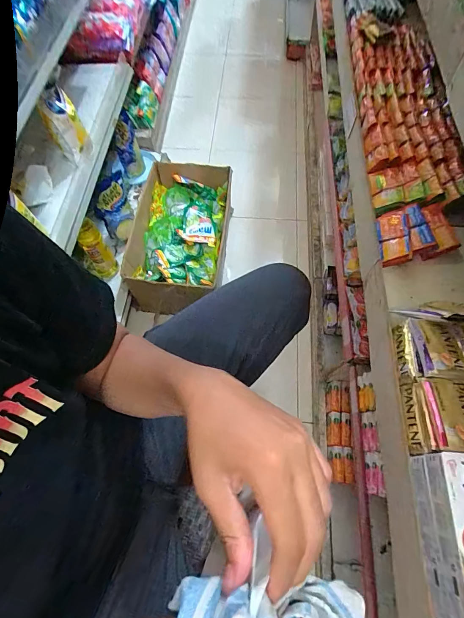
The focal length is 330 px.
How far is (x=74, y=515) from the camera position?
30.8cm

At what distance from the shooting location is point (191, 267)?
3.677 feet

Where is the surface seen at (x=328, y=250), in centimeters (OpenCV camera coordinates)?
(31.1, -18.8, 105.5)

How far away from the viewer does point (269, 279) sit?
58.3 centimetres

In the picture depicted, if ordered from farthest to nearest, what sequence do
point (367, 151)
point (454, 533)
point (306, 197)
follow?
point (306, 197) → point (367, 151) → point (454, 533)

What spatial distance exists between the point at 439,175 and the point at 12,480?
2.666ft

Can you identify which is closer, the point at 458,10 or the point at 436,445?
the point at 436,445

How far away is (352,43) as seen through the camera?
84.2 centimetres

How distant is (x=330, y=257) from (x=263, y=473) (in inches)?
36.38

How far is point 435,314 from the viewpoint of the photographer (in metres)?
0.48

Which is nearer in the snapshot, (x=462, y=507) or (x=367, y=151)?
(x=462, y=507)

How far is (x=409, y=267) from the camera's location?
0.61m

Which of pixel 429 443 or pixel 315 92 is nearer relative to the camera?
pixel 429 443

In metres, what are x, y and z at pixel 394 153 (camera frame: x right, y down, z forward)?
(0.331, -0.316, 0.668)

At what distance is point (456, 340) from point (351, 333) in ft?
1.02

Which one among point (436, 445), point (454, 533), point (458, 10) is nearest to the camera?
point (454, 533)

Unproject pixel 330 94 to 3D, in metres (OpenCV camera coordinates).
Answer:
(0.339, -0.736, 1.134)

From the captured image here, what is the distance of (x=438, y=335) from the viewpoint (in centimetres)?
47.2

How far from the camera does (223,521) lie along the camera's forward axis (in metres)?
0.20

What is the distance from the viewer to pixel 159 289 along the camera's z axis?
1.00 m

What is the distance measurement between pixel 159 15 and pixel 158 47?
173mm

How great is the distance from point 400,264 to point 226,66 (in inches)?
70.53

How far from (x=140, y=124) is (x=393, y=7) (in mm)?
928
